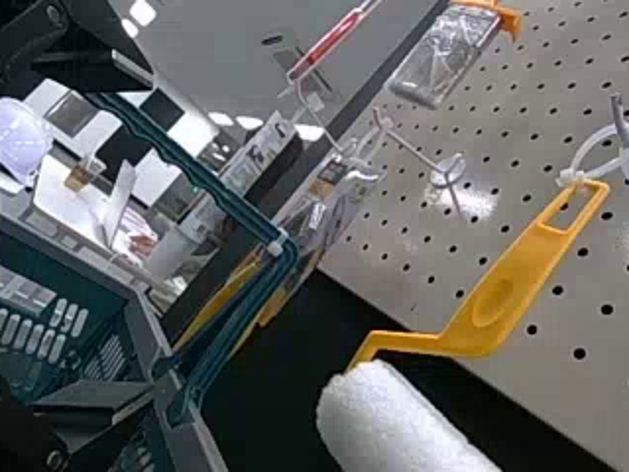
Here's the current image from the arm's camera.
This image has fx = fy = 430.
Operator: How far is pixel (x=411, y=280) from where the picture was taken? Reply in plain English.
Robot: Pixel (x=411, y=280) has a depth from the camera of 33.6cm.
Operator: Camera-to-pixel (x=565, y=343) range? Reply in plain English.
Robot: Relative to the camera, pixel (x=565, y=343) sits at a depth of 22.7cm.
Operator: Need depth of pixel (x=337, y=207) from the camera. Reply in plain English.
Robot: Pixel (x=337, y=207) appears at a camera distance of 30.1cm.
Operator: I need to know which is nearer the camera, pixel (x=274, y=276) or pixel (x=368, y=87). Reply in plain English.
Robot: From the camera's viewpoint, the closer of pixel (x=274, y=276) and pixel (x=368, y=87) is pixel (x=274, y=276).
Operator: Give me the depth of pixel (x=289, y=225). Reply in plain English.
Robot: The camera is separated from pixel (x=289, y=225) by 31.2cm.
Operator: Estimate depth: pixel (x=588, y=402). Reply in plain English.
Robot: Pixel (x=588, y=402) sits 20.3cm from the camera.
